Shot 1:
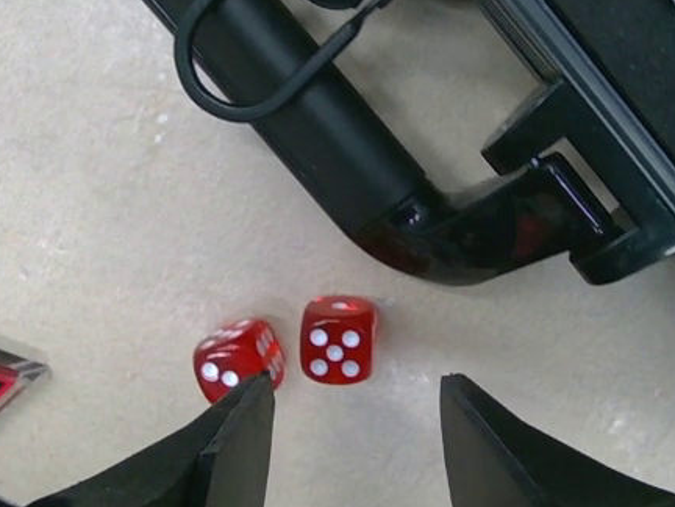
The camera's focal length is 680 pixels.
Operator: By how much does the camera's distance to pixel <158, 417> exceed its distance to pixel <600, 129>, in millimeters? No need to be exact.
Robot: Roughly 86 mm farther from the camera.
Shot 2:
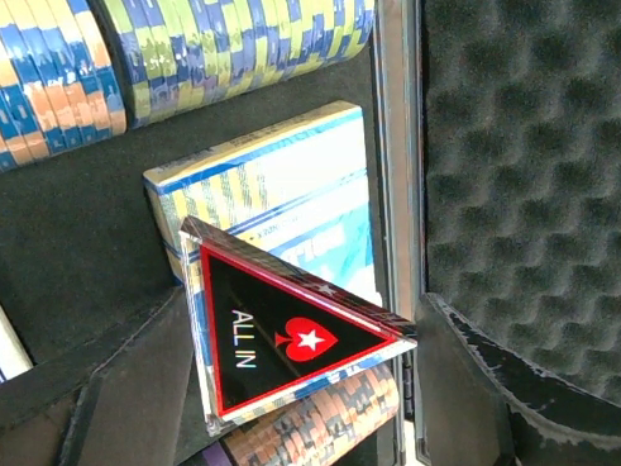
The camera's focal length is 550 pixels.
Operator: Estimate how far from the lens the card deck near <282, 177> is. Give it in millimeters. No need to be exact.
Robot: That's 153 mm.
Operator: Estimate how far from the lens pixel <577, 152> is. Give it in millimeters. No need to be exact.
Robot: About 195 mm.
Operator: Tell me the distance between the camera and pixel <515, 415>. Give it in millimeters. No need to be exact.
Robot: It's about 69 mm away.
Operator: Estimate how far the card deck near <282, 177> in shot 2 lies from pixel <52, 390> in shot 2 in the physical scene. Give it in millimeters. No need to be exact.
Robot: Roughly 86 mm in a straight line.
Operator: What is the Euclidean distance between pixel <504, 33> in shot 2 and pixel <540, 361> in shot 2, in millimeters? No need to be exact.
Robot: Roughly 158 mm in a straight line.
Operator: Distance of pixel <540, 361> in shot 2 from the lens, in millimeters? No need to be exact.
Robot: It's roughly 257 mm from the lens.
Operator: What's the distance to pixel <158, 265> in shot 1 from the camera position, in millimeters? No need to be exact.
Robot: I'd estimate 183 mm.
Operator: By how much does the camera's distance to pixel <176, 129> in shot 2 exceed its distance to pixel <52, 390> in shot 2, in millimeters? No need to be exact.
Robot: 56 mm more distance.
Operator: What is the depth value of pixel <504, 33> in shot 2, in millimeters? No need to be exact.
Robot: That's 175 mm.
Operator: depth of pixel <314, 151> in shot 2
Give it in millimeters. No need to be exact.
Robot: About 156 mm.
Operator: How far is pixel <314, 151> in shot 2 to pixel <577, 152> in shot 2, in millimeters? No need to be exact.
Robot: Just about 105 mm.
